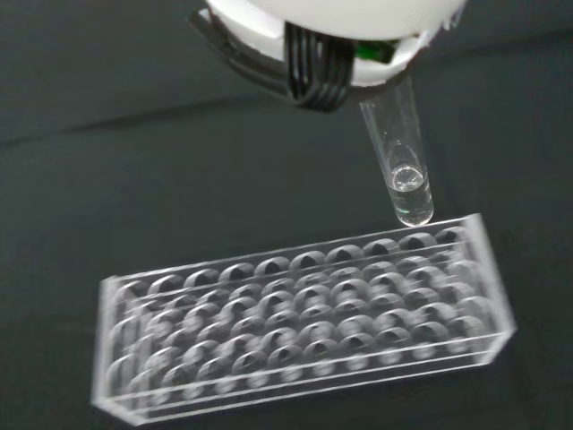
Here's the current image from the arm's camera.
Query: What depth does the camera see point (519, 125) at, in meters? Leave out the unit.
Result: 0.486
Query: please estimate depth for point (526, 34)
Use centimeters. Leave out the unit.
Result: 53.8
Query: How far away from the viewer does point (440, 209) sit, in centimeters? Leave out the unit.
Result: 45.4
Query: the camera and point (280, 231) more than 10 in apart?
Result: yes
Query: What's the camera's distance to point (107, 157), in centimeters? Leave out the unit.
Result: 52.6
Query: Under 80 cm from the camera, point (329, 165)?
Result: yes
